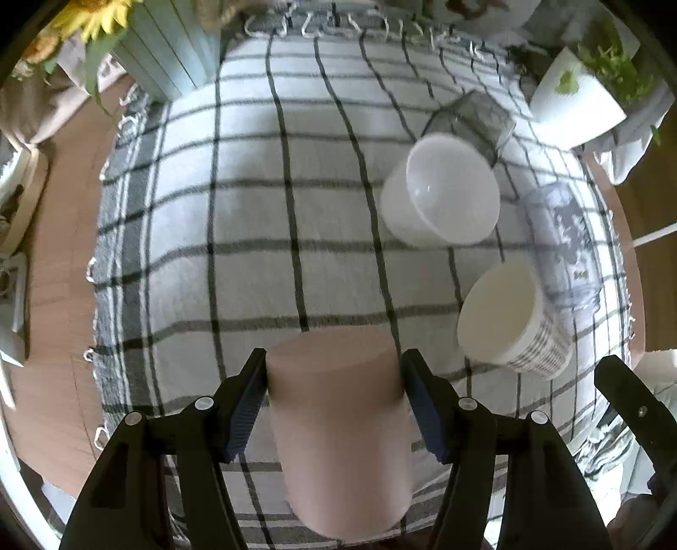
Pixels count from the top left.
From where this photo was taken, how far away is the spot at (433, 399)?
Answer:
~8.3cm
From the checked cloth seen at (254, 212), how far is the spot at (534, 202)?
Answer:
~23.0cm
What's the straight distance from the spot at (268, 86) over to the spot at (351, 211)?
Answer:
~17.0cm
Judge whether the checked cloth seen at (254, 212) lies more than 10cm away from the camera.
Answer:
yes
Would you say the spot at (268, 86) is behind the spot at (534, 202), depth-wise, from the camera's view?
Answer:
yes
